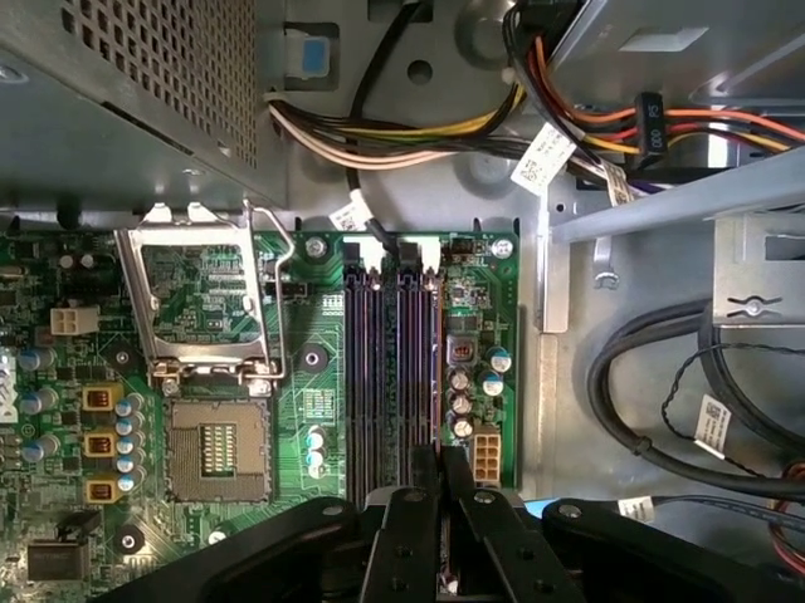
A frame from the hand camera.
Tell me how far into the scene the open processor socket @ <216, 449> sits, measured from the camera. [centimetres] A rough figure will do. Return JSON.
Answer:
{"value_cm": 20}
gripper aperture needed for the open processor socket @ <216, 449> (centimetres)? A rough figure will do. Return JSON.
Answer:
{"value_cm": 4}
